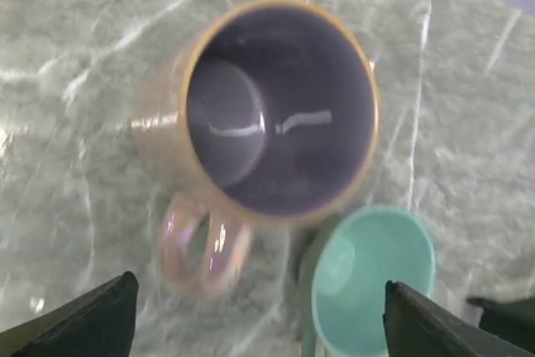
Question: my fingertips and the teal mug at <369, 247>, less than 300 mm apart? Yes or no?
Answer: Yes

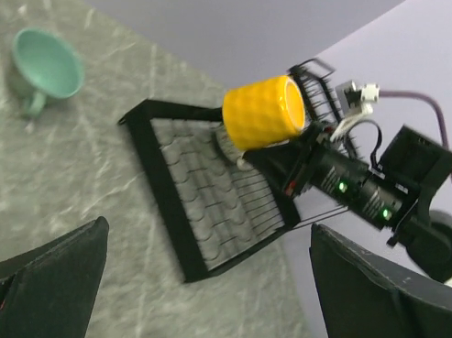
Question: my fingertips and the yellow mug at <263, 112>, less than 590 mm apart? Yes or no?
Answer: Yes

